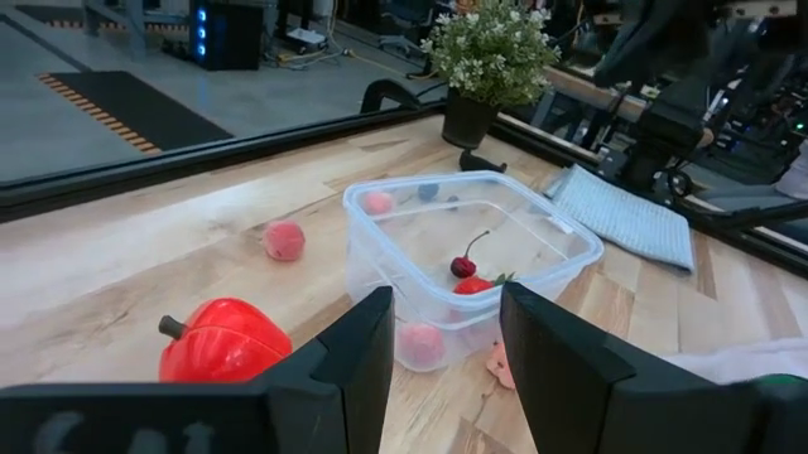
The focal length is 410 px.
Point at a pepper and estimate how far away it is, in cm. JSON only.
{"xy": [224, 341], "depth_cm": 18.9}
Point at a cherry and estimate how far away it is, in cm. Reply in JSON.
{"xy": [465, 266], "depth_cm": 35.5}
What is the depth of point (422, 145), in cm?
60.5
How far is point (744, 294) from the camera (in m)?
0.490
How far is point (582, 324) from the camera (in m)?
0.079
